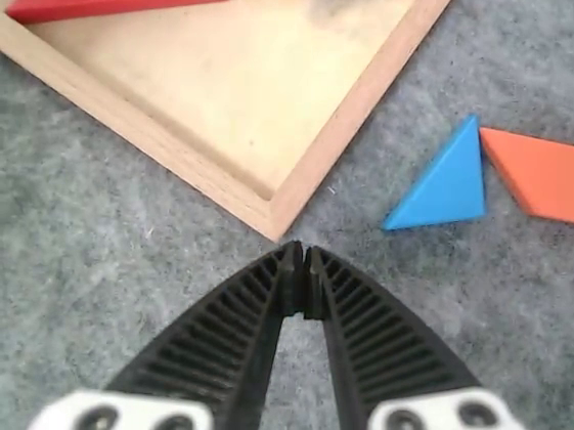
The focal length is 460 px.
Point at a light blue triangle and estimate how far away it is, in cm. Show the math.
Position in the image: (444, 184)
Edges: (425, 169), (483, 215)
Size in the image = √((483 - 425)² + (215 - 169)²) = 74 px
True size ≈ 2.5 cm
Distance from the camera = focal length × true size / size in the image = 460 × 2.5 / 74 = 15.5 cm
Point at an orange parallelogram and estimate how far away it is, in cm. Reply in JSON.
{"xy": [568, 184], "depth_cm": 15.7}
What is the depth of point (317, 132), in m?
0.159
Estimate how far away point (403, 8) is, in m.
0.164
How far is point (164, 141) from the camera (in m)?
0.149
